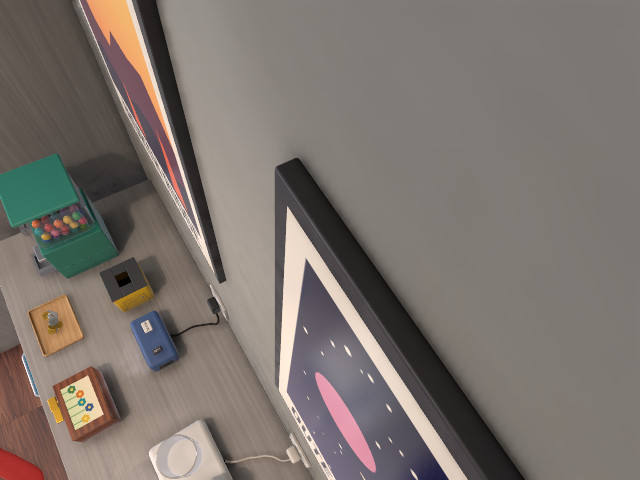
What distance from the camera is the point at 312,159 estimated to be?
0.214 metres

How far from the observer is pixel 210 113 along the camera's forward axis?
1.157 ft

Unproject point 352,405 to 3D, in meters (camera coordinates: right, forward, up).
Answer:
(0.022, 0.308, -0.110)

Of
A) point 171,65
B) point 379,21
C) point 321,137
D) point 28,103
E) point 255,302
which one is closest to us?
point 379,21

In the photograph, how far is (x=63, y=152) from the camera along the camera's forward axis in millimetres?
1368

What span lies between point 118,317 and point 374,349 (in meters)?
1.298

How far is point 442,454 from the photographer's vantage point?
7.70 inches

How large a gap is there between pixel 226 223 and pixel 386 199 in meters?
0.387

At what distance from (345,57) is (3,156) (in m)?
1.428

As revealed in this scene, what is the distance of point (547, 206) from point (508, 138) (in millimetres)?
17

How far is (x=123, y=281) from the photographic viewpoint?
1.380 meters

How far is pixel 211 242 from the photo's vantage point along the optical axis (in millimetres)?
689

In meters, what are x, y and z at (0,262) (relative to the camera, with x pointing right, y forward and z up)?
(-0.953, 1.389, -0.067)

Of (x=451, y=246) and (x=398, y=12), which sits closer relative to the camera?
(x=398, y=12)

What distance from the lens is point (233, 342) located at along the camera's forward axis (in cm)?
134.3

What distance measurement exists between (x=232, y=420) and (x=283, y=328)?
0.947 m

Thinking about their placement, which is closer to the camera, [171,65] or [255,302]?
[171,65]

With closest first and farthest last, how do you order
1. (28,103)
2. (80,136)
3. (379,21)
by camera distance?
(379,21)
(28,103)
(80,136)

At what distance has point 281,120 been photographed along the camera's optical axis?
226 millimetres

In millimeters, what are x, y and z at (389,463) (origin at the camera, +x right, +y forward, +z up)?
(43, 290, -139)

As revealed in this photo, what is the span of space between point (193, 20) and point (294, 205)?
0.476 feet

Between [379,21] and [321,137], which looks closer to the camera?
[379,21]

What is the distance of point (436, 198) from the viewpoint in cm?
14.0
